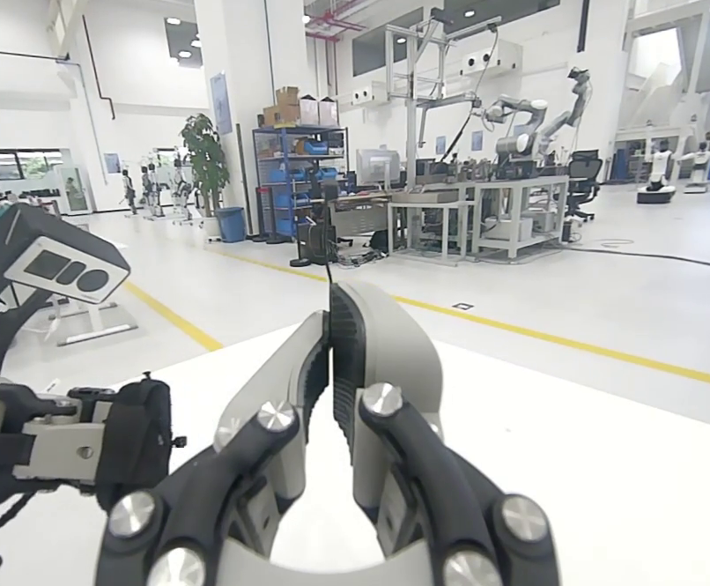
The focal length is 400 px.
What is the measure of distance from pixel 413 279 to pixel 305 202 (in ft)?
6.94

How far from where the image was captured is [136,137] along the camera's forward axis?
6952 millimetres

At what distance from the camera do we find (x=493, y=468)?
0.44 metres

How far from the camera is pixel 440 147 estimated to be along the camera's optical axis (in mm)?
5507

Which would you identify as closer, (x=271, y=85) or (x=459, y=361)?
(x=459, y=361)

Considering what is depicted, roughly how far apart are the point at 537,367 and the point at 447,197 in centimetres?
257.0

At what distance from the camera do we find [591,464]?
1.455ft

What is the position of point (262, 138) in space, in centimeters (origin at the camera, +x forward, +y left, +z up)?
(491.7, 117.3, 192.8)

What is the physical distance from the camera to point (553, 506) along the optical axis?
391 mm

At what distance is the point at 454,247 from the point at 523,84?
3.53 m

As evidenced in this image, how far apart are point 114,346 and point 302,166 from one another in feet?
11.43

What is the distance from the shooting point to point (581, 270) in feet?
12.04

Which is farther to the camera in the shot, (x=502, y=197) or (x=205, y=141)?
(x=205, y=141)

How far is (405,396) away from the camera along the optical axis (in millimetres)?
93

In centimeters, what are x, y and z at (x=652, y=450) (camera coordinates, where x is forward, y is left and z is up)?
(46.1, -33.3, -17.9)

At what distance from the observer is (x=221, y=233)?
18.528 ft

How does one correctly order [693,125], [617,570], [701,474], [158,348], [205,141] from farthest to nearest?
[693,125]
[205,141]
[158,348]
[701,474]
[617,570]

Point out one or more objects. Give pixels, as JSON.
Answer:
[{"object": "thin black zip tie", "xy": [329, 248]}]
